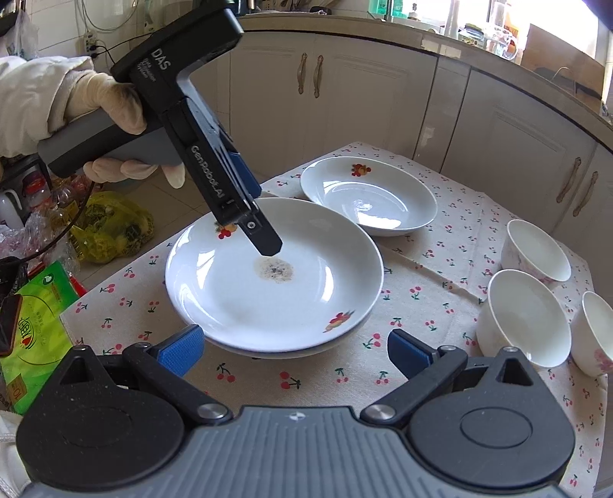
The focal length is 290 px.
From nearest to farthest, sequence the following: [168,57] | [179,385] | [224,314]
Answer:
[179,385] → [168,57] → [224,314]

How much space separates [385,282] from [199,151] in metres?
0.208

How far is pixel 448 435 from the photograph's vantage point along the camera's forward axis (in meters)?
0.044

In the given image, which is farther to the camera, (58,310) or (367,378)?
(58,310)

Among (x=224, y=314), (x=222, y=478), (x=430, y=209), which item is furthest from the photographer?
(x=430, y=209)

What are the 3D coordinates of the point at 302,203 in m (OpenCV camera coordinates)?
(0.005, -0.061, 0.291)

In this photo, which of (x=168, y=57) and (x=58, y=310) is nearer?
(x=168, y=57)

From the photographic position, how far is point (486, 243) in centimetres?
33.6

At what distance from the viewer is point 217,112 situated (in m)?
1.057

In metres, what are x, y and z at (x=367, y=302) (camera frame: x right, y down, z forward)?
(0.051, 0.028, 0.202)

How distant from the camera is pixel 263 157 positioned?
1055mm

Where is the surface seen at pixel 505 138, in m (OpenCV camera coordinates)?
(0.511, -0.308, 0.515)

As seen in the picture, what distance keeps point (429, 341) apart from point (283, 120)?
2.941 ft

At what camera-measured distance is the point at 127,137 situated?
0.539 ft

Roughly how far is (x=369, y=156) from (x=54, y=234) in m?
1.087

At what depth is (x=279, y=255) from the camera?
0.881 feet

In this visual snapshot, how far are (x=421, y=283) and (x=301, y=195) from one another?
0.634 ft

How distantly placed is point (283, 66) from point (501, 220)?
2.575 ft

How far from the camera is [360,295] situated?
220 mm

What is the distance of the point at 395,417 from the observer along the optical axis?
5.5 centimetres

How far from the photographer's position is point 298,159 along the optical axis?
3.158 ft

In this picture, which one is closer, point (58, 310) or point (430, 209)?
point (430, 209)

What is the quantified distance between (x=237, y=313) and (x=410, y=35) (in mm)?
705
